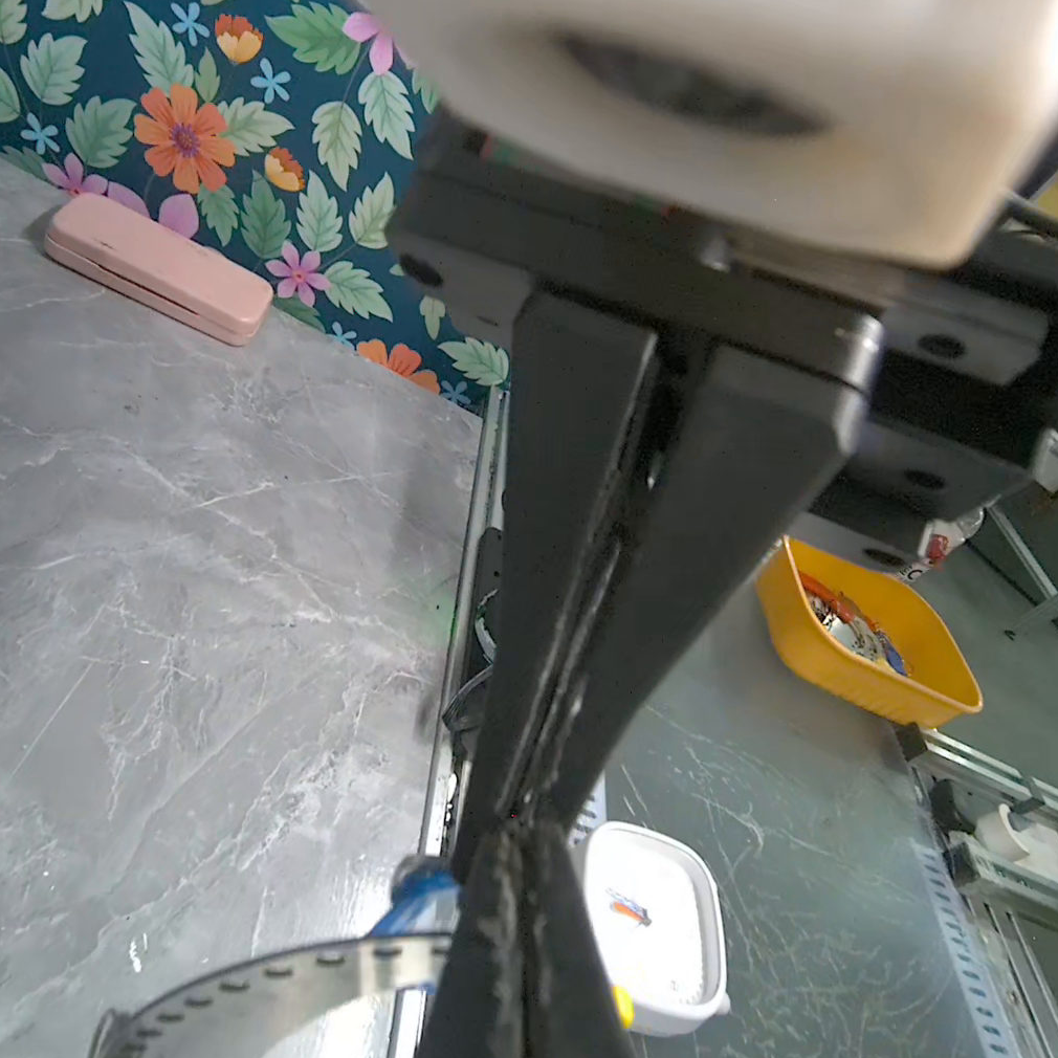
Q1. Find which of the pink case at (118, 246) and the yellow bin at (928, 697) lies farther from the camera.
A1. yellow bin

